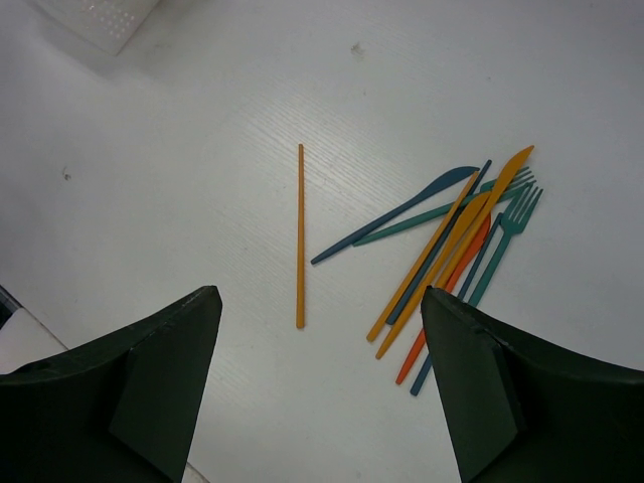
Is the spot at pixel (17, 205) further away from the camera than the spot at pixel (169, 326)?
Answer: Yes
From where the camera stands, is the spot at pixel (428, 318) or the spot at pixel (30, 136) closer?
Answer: The spot at pixel (428, 318) is in front.
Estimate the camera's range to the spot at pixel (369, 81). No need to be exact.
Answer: 42 centimetres, roughly.
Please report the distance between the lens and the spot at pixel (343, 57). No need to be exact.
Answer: About 43 centimetres from the camera.
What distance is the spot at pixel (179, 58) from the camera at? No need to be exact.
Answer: Approximately 46 centimetres.
